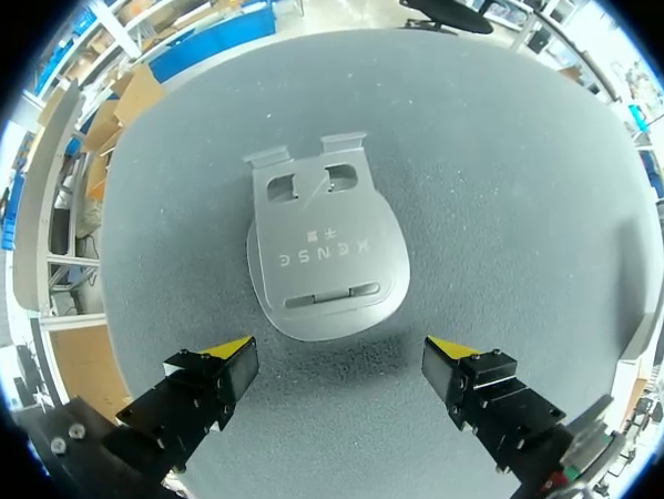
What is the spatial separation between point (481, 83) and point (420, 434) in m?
0.293

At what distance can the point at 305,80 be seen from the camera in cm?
14.7

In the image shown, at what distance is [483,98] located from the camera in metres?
0.141

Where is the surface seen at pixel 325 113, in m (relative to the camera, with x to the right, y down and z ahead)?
(-0.005, -0.093, 0.141)

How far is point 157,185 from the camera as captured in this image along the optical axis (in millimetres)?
140

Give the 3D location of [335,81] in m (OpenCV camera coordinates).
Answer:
(0.001, -0.129, 0.146)

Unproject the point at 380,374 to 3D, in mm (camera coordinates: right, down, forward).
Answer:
(27, 70, 115)

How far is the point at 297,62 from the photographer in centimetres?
15.2

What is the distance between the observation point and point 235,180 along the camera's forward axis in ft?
0.443

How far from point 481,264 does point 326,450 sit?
154 mm

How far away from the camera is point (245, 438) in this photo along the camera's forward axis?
0.111 metres

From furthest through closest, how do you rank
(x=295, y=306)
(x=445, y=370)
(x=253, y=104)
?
(x=253, y=104)
(x=295, y=306)
(x=445, y=370)

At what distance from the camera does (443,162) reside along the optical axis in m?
0.132

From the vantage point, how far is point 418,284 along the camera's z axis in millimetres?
122

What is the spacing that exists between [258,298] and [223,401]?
6.4 centimetres

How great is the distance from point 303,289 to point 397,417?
0.098 meters

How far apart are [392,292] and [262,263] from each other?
0.068m

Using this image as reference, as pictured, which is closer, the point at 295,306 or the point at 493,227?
the point at 295,306

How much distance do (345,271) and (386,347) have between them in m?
0.052

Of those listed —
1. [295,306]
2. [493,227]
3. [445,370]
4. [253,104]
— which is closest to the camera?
[445,370]

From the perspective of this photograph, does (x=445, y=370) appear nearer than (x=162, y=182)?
Yes

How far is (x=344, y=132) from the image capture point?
13.8 cm
